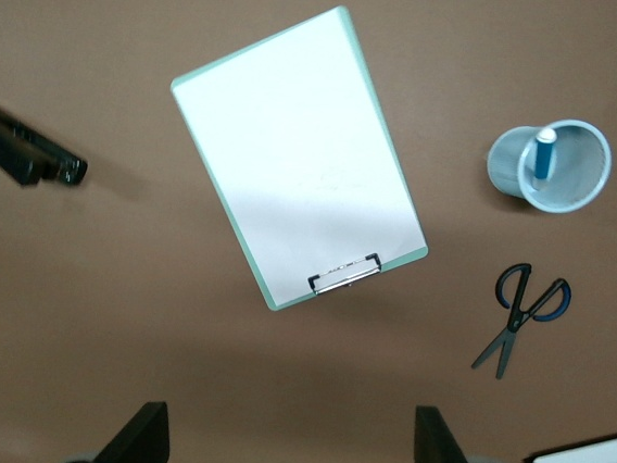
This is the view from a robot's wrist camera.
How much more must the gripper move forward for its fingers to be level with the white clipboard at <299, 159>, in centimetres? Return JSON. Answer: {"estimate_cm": 36.7}
